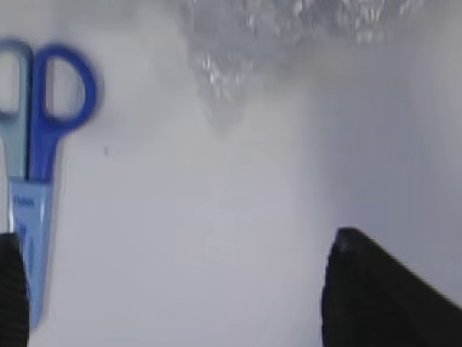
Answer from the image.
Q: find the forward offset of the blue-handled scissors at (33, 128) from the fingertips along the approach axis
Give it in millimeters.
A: 126 mm or so.
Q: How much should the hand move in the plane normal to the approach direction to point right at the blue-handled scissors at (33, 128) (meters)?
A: It's 0.055 m left and 0.031 m down.
